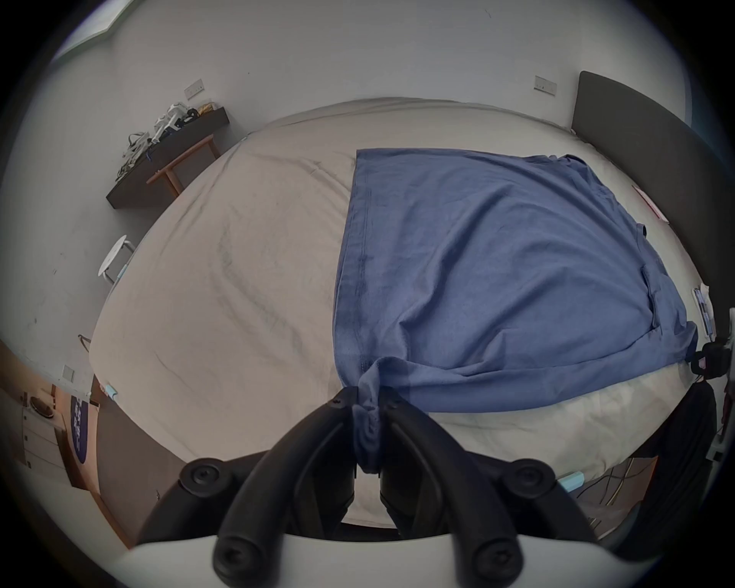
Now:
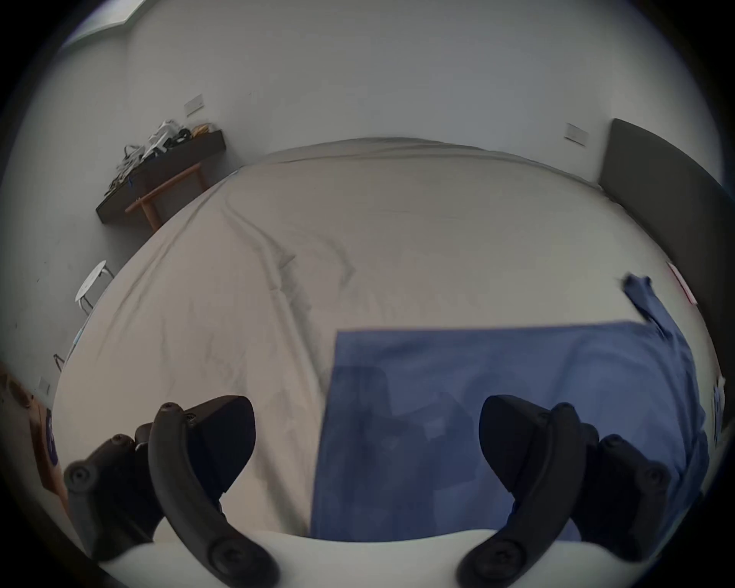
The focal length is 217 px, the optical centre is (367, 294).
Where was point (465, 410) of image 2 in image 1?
[418, 191]
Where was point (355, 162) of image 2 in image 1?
[350, 117]
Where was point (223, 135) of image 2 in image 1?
[226, 111]
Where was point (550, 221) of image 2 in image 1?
[495, 139]
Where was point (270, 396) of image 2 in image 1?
[320, 200]
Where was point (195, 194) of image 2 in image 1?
[208, 162]
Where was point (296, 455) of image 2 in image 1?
[336, 212]
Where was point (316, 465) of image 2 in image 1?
[347, 213]
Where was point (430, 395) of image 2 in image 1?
[399, 187]
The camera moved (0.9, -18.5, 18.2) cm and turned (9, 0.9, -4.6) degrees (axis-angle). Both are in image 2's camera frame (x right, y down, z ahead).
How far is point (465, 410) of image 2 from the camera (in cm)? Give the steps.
Same point in image 1: (418, 191)
Lens distortion: too large to triangulate
Depth ≈ 13.4 cm
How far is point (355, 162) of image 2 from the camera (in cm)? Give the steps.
Same point in image 1: (350, 117)
Lens distortion: too large to triangulate
Depth ≈ 59.1 cm
